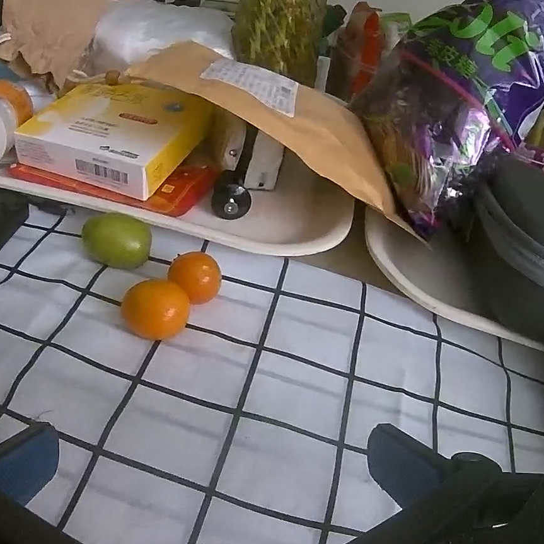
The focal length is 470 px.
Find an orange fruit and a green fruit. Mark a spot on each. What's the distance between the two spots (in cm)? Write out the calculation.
Orange fruit: at (156, 307), depth ~ 21.2 cm
Green fruit: at (117, 239), depth ~ 24.1 cm
Offset in the image plane ~ 4.3 cm
Depth offset = 24.1 - 21.2 = 2.9 cm
Total distance = sqrt(offset in the image plane**2 + depth offset**2) = sqrt(4.3**2 + 2.9**2) = 5.2 cm
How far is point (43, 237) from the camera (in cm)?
26.4
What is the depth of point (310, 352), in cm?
22.7
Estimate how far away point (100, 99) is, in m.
0.317
